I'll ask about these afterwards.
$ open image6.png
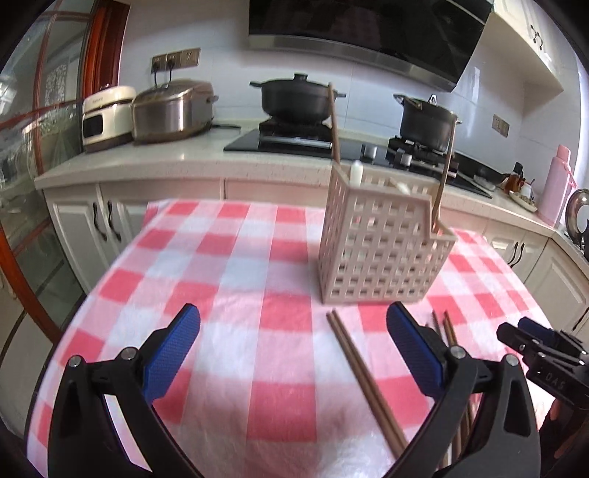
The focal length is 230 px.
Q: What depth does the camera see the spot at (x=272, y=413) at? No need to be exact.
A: The camera sees the spot at (x=272, y=413) at a depth of 6 in.
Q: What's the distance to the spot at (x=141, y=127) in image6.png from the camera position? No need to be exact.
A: From the look of it, the spot at (x=141, y=127) in image6.png is 21 in from the camera.
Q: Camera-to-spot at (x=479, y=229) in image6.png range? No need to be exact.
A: The z-distance from the camera to the spot at (x=479, y=229) in image6.png is 20 in.
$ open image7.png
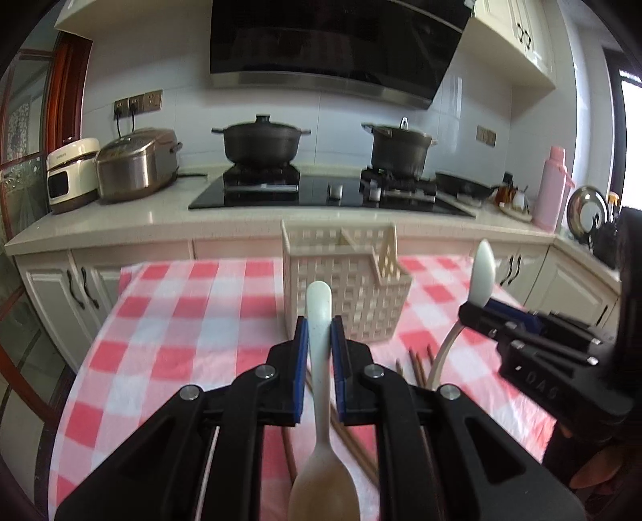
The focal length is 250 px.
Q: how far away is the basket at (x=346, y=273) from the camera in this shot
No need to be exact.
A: In camera coordinates, the basket at (x=346, y=273) has a depth of 10 in.
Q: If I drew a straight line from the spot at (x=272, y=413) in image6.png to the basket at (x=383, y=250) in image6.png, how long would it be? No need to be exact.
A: Going straight from the spot at (x=272, y=413) in image6.png to the basket at (x=383, y=250) in image6.png covers 7 in.
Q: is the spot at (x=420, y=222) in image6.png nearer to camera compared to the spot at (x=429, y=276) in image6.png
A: yep
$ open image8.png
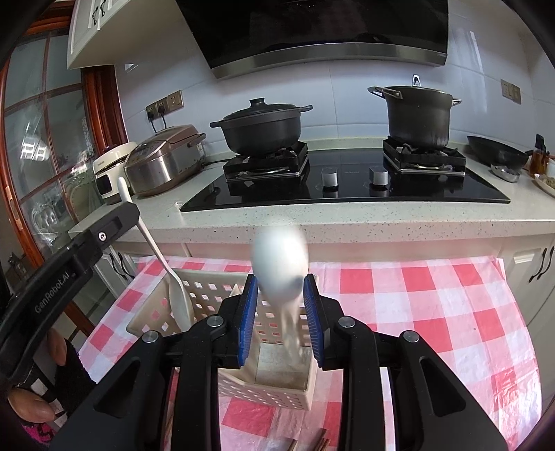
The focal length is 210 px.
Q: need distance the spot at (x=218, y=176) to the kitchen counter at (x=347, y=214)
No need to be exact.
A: Between the spot at (x=218, y=176) and the kitchen counter at (x=347, y=214), the distance is 20 in.
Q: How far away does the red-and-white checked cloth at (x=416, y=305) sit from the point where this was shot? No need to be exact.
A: Along the camera's viewing axis, the red-and-white checked cloth at (x=416, y=305) is 10 in out.
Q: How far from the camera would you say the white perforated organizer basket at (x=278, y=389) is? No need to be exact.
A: The camera is separated from the white perforated organizer basket at (x=278, y=389) by 5 in.
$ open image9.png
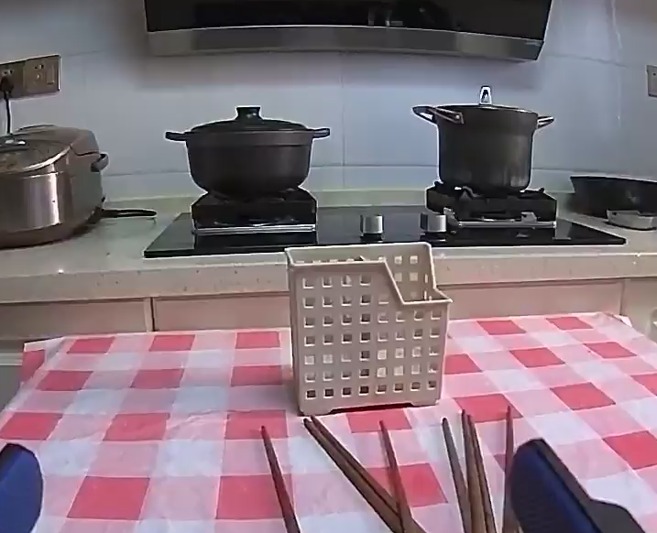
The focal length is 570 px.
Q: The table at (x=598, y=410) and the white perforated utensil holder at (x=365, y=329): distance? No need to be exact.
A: The vector from the table at (x=598, y=410) to the white perforated utensil holder at (x=365, y=329) has a length of 10 in.
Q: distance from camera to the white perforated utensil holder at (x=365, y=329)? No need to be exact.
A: The depth of the white perforated utensil holder at (x=365, y=329) is 20 in.
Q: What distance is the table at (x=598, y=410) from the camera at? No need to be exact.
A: From the viewpoint of this photo, the table at (x=598, y=410) is 20 in away.
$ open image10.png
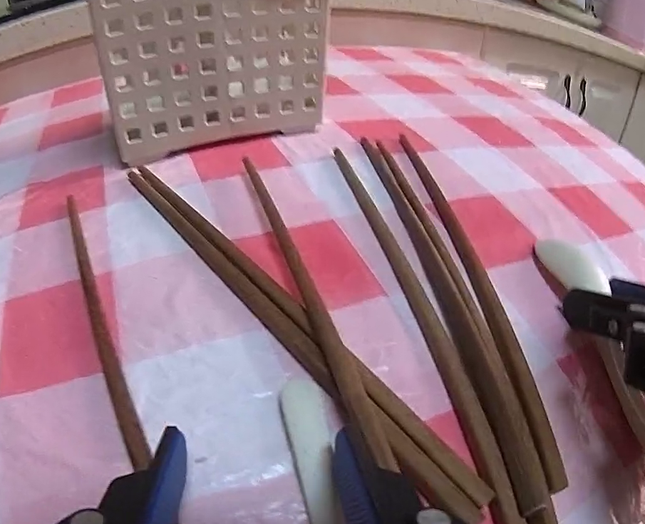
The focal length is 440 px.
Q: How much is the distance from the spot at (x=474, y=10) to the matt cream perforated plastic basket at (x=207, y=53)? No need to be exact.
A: The vector from the spot at (x=474, y=10) to the matt cream perforated plastic basket at (x=207, y=53) has a length of 20 in.
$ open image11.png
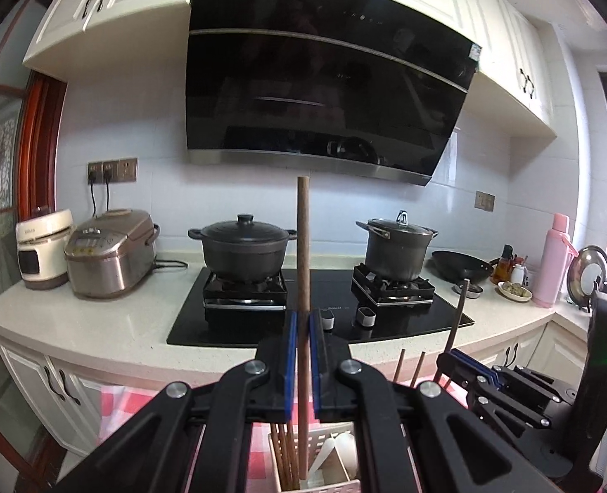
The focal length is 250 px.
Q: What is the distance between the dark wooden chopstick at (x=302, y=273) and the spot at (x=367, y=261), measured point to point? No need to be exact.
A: Going straight from the dark wooden chopstick at (x=302, y=273) to the spot at (x=367, y=261) covers 26 in.
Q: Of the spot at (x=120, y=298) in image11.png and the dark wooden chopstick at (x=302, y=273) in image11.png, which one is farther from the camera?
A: Between the dark wooden chopstick at (x=302, y=273) in image11.png and the spot at (x=120, y=298) in image11.png, the more distant from the lens is the spot at (x=120, y=298) in image11.png.
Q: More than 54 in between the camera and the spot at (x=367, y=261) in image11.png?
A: nope
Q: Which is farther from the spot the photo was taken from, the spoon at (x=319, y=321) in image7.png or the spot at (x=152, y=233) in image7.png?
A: From the camera's viewpoint, the farther of the spoon at (x=319, y=321) in image7.png and the spot at (x=152, y=233) in image7.png is the spot at (x=152, y=233) in image7.png.
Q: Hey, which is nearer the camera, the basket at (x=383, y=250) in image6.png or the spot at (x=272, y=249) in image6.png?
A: Checking the basket at (x=383, y=250) in image6.png against the spot at (x=272, y=249) in image6.png, the one with less depth is the basket at (x=383, y=250) in image6.png.
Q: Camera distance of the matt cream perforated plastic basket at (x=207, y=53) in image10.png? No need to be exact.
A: The camera sees the matt cream perforated plastic basket at (x=207, y=53) in image10.png at a depth of 9 in.
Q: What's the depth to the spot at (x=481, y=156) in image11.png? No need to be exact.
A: The z-distance from the camera to the spot at (x=481, y=156) in image11.png is 41 in.
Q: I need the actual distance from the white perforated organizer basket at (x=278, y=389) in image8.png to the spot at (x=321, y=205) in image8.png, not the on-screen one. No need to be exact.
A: The spot at (x=321, y=205) in image8.png lies at a distance from the white perforated organizer basket at (x=278, y=389) in image8.png of about 12 in.
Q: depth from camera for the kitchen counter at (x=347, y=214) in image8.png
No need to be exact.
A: Looking through the camera, the kitchen counter at (x=347, y=214) in image8.png is about 13 in away.
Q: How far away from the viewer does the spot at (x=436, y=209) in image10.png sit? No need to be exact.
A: The image puts the spot at (x=436, y=209) in image10.png at a depth of 10 in.
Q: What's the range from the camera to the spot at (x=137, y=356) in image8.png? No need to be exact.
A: In camera coordinates, the spot at (x=137, y=356) in image8.png has a depth of 2 in.
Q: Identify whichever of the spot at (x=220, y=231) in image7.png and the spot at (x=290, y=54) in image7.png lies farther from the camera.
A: Of the spot at (x=220, y=231) in image7.png and the spot at (x=290, y=54) in image7.png, the one with the larger depth is the spot at (x=290, y=54) in image7.png.
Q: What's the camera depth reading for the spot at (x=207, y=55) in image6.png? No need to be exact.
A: The spot at (x=207, y=55) in image6.png sits 27 in from the camera.
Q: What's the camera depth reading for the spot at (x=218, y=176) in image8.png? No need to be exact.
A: The distance between the lens and the spot at (x=218, y=176) in image8.png is 28 in.
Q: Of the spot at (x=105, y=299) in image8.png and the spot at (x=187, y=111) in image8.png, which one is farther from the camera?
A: Between the spot at (x=105, y=299) in image8.png and the spot at (x=187, y=111) in image8.png, the one that lies farther from the camera is the spot at (x=105, y=299) in image8.png.
